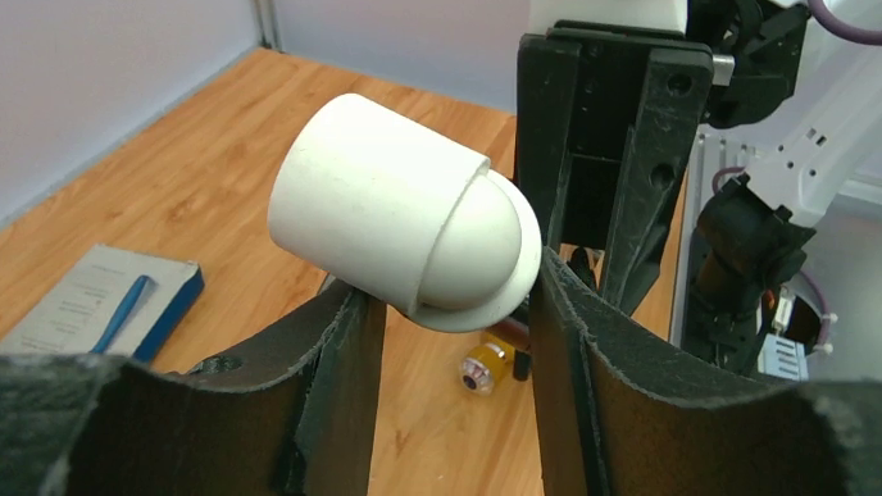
**Need to know how long the white fitting at column 395, row 210 is before moving on.
[a] 21 millimeters [b] 35 millimeters [c] 57 millimeters**
[c]

**Any idea how wide the white fitting at column 395, row 210 is?
[a] 36 millimeters [b] 17 millimeters [c] 73 millimeters [d] 149 millimeters**
[a]

